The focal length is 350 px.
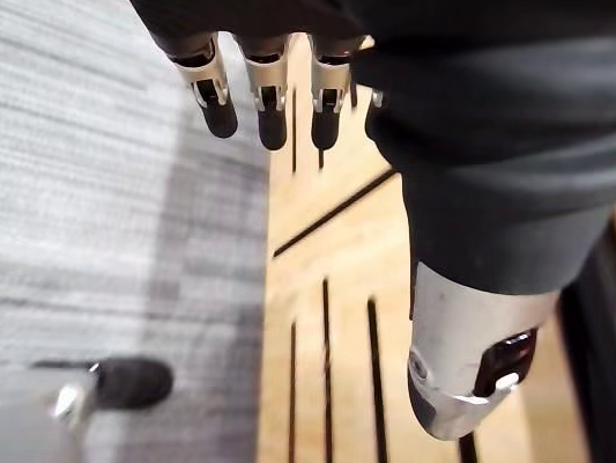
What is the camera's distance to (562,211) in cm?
6.3

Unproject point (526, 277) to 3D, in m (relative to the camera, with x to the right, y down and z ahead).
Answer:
(0.045, 0.009, 0.073)

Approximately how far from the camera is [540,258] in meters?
0.070

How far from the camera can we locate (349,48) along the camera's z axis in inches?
5.07

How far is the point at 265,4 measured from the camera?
7.4 centimetres

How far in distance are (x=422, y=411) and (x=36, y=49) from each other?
37.01 inches

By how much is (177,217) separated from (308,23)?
0.684m

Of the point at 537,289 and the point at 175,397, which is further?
the point at 175,397

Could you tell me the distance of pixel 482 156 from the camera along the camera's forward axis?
63 mm

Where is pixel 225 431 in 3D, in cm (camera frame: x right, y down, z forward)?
(-14.4, 35.0, 61.6)

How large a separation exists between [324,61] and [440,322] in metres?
0.110

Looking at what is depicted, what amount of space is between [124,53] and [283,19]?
91.4 cm

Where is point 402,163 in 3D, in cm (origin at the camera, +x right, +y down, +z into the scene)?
(2.0, -1.4, 7.4)

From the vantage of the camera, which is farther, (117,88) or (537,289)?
(117,88)

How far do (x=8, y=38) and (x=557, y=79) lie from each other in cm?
96.7

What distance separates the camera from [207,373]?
63.7 cm

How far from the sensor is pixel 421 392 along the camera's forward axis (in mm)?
110

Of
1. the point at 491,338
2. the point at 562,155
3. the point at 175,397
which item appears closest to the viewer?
the point at 562,155

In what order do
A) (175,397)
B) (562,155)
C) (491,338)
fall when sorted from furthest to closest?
1. (175,397)
2. (491,338)
3. (562,155)

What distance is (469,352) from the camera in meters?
0.090

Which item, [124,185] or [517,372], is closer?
[517,372]

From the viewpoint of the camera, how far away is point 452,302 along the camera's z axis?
8.4cm

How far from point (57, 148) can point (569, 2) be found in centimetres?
79.6
